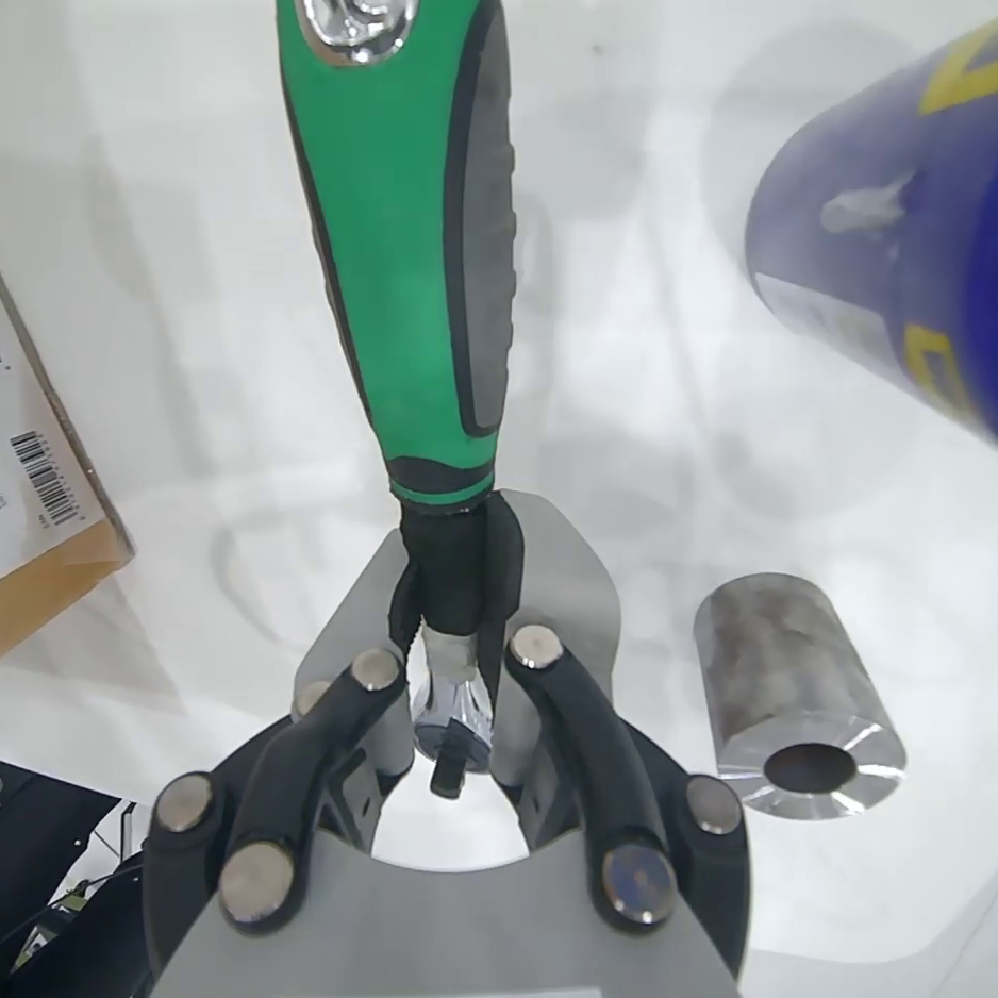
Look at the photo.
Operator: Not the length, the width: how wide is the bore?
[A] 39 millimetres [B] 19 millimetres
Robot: [A]
